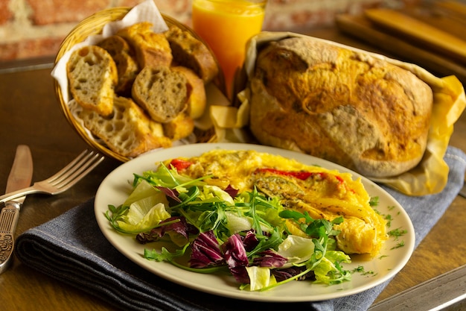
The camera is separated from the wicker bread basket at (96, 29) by 97.2 cm.
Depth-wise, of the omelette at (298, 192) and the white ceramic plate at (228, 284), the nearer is the white ceramic plate.
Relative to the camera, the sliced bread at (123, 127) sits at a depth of 93.7 cm.
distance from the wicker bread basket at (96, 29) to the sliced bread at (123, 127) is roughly 11.4 cm
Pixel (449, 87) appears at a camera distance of 95.4 cm.
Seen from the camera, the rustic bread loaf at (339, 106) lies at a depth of 94.3 cm.
